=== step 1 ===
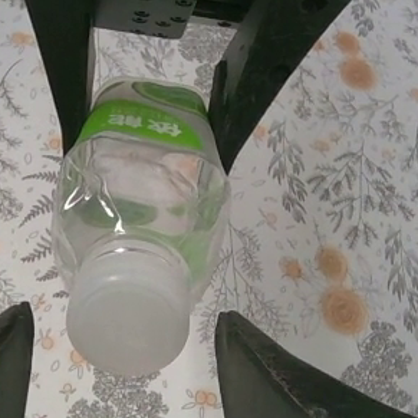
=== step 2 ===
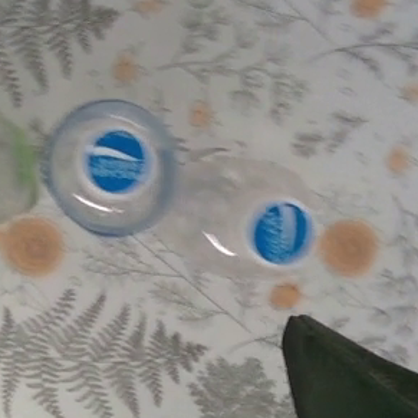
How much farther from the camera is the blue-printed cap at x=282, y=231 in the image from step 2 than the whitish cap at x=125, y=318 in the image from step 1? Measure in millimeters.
80 millimetres.
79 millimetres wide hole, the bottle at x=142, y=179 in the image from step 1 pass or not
Yes.
